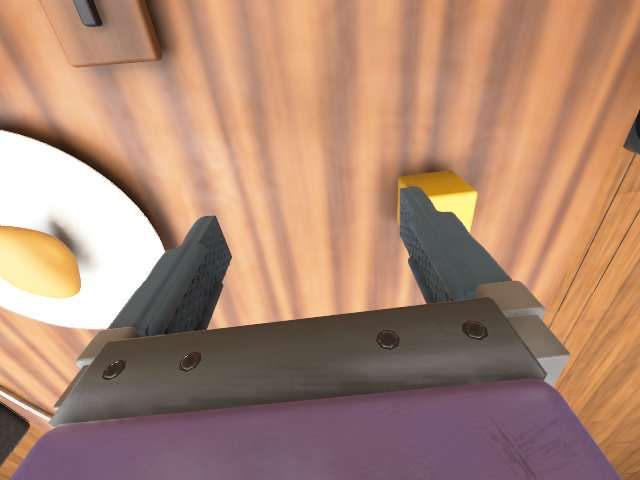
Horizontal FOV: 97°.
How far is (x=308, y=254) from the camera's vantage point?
0.309 meters

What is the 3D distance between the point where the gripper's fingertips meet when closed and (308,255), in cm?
15.8

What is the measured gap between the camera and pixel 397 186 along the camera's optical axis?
267mm

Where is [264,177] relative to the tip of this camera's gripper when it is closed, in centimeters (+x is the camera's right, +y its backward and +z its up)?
(-4.5, -10.6, 4.9)

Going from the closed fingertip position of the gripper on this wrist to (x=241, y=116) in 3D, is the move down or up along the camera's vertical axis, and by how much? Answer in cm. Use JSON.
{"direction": "up", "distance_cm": 9.2}

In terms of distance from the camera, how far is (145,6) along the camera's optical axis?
179 mm

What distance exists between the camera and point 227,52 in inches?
8.14

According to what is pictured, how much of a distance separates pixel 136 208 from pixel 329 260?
0.191 m

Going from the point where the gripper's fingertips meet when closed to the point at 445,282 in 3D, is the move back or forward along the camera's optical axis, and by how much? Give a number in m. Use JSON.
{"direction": "back", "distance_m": 0.066}

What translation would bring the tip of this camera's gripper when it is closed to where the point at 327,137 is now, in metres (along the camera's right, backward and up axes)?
(0.012, -0.088, 0.079)

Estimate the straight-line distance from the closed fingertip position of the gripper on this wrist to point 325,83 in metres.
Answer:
0.130

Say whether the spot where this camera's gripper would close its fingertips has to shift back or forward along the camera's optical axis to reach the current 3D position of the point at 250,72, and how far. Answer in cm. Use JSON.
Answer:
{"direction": "forward", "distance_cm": 6.1}

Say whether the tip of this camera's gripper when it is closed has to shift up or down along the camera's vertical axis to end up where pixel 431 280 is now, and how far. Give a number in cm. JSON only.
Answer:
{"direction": "down", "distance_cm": 2.4}

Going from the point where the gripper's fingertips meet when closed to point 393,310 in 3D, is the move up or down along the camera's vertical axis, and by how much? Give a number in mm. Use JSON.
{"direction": "down", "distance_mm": 25}

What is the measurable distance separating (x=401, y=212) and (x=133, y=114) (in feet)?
0.741

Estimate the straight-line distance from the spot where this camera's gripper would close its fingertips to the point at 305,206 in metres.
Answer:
0.126

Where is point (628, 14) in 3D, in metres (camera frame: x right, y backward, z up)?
(0.216, -0.200, 0.158)

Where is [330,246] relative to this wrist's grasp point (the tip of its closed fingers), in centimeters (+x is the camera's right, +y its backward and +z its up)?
(1.6, -15.0, -1.5)

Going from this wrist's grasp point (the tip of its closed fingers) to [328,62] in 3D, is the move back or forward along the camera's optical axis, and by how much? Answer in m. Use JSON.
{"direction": "forward", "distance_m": 0.058}

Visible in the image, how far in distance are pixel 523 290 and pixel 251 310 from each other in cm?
32.1
